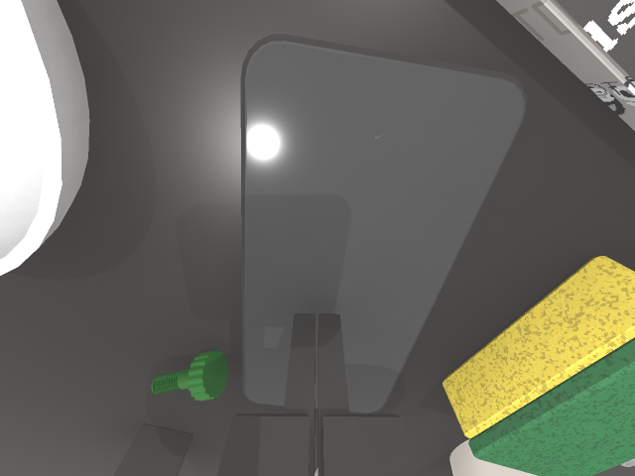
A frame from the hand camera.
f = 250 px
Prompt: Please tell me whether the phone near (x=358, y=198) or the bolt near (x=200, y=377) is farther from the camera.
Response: the bolt

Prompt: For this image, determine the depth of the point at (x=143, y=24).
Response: 6.0 centimeters

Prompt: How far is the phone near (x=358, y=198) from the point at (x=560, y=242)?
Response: 7.7 centimeters

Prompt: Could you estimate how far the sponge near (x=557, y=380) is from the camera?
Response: 8.5 centimeters

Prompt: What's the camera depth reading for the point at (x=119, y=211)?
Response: 8.4 centimeters

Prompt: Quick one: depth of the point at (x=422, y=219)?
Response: 7.5 centimeters

